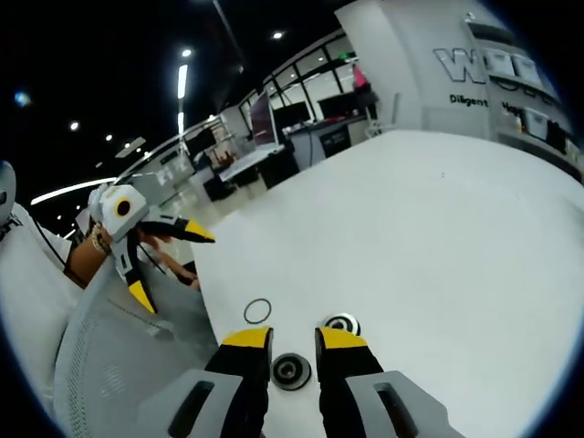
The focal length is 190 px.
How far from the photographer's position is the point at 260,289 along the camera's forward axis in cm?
28.7

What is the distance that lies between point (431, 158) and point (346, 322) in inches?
22.70

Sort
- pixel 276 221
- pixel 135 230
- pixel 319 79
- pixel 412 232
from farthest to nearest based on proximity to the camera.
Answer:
pixel 319 79 > pixel 276 221 > pixel 412 232 > pixel 135 230

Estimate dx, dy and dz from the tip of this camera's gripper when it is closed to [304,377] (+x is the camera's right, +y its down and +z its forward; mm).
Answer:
(5, 75, 20)

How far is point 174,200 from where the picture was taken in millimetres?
4776

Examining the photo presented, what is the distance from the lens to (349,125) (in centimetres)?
197.7

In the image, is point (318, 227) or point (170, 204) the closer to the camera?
point (318, 227)

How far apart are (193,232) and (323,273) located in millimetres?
191

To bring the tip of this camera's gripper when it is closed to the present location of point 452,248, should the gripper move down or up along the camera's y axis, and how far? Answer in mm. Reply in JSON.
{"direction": "up", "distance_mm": 38}

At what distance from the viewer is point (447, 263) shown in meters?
0.197

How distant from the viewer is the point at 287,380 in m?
0.145

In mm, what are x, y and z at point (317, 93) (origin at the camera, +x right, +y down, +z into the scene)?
(462, -2831, 3173)

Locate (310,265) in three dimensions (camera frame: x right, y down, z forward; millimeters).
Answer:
(25, 50, 294)

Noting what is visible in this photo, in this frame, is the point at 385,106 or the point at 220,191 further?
the point at 220,191

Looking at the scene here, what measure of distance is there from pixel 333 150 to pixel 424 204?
200.7cm

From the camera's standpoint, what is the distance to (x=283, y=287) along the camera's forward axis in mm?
275

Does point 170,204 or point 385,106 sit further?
point 170,204

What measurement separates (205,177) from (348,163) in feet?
10.908

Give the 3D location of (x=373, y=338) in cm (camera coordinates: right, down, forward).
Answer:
(8.3, 11.2, 16.8)

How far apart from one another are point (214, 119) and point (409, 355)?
5.834 meters

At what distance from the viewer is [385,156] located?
0.573 m

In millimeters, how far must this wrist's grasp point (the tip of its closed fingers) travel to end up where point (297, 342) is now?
96

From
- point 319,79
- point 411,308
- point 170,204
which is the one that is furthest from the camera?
point 170,204

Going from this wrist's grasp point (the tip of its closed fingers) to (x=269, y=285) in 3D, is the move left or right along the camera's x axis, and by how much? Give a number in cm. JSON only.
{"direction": "left", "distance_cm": 4.2}

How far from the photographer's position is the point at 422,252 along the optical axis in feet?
0.760

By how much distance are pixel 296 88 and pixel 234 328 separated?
462.5 centimetres

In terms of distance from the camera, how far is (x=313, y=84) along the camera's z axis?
10.081 feet
